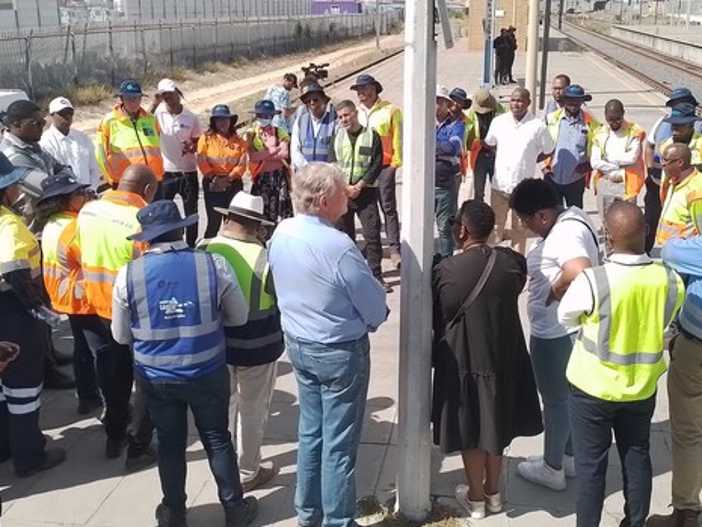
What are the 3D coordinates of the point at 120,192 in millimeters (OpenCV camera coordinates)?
(-1310, -407, 4551)

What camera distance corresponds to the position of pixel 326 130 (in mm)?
7453

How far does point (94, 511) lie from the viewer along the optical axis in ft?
14.3

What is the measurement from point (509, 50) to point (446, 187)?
56.9 feet

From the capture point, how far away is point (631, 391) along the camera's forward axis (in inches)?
133

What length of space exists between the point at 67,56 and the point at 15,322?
2615 cm

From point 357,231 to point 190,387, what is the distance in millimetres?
5564

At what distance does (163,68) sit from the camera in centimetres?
3477

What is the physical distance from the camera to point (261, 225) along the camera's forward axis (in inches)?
158

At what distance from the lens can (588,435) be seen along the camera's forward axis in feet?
11.6

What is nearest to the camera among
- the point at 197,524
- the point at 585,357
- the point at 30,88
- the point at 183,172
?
the point at 585,357

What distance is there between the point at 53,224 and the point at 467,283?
8.25 feet

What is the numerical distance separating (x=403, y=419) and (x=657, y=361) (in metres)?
1.26

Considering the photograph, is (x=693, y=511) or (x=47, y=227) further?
(x=47, y=227)

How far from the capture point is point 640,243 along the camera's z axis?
130 inches

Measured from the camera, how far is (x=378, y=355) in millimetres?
6206

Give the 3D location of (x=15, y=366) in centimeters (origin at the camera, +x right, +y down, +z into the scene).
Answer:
(-184, 56, 448)

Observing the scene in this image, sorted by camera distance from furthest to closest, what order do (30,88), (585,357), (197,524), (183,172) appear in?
(30,88), (183,172), (197,524), (585,357)

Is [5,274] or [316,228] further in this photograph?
[5,274]

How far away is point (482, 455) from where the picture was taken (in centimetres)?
401

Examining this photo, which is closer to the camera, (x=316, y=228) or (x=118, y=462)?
(x=316, y=228)

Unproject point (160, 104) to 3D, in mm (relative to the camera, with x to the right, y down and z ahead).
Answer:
(-2028, -1699, 8485)

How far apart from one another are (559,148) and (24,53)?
22.8m
